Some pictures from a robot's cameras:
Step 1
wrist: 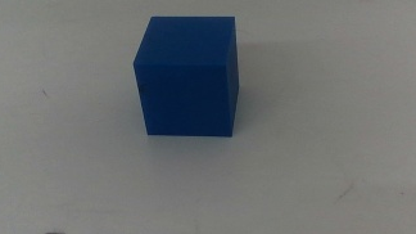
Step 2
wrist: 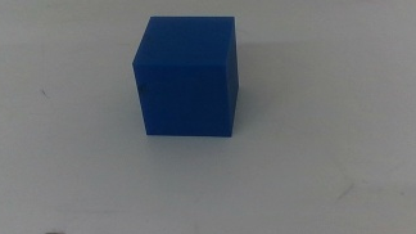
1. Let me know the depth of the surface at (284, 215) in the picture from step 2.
~29 centimetres.
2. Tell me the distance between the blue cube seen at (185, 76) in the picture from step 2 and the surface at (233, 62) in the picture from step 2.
~4 centimetres.
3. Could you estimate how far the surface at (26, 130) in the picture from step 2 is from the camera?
~35 centimetres.
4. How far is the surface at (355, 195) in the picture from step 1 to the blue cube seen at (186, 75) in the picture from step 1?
~11 centimetres.
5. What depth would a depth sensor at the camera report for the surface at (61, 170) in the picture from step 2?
~32 centimetres.
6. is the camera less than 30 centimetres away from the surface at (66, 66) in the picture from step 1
Nope.
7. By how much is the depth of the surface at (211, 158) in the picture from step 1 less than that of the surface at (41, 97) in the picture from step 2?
6 centimetres.
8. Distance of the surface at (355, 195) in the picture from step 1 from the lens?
~29 centimetres.
